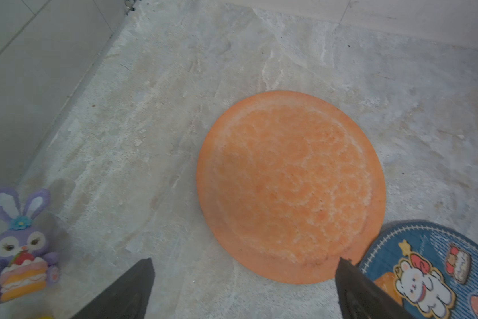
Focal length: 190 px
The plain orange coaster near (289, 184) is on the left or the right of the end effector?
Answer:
Right.
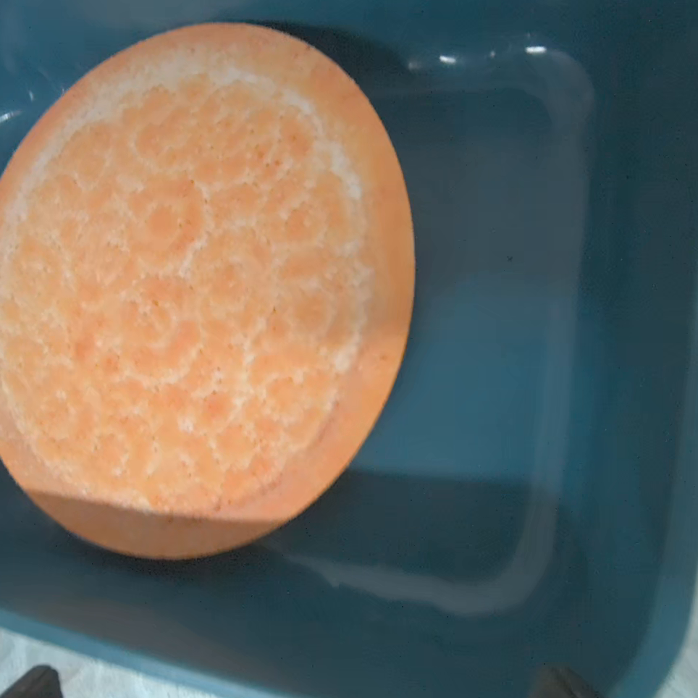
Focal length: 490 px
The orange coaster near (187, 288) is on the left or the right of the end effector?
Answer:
Left.
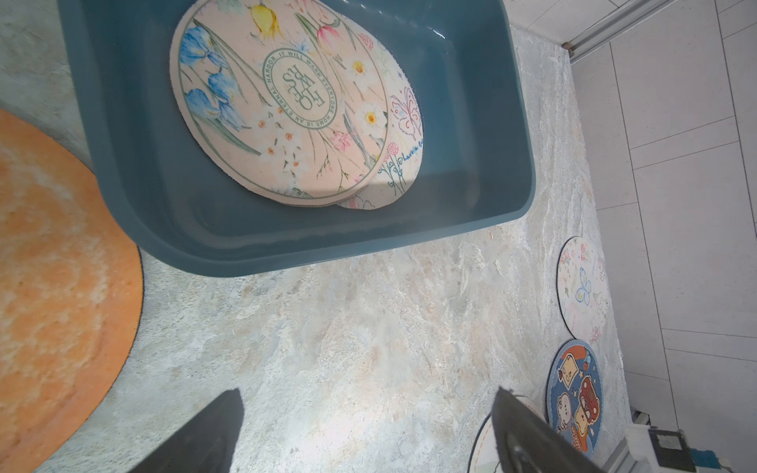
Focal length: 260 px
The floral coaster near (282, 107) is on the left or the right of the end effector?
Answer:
Left.
